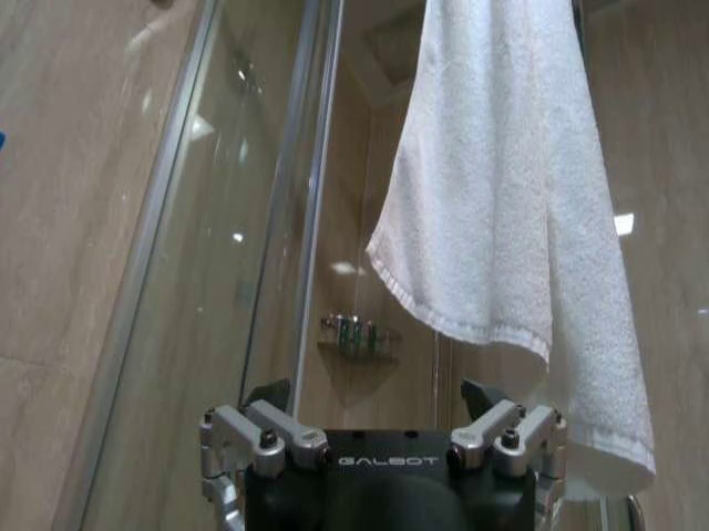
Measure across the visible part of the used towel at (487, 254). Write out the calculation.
Actual size ≈ 26.0 cm
Edge pixels: (380, 275), (613, 230)
Size in pixels = √((613 - 380)² + (275 - 230)²) = 237 px
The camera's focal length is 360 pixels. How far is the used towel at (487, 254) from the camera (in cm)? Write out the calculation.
Depth = focal length · actual size / size in pixels = 360 · 26.0 / 237 = 39.5 cm
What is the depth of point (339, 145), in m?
1.483
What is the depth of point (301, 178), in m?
0.615
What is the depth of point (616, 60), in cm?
126.2
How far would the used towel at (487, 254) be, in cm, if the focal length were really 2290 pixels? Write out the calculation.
Depth = focal length · actual size / size in pixels = 2290 · 26.0 / 237 = 251.2 cm
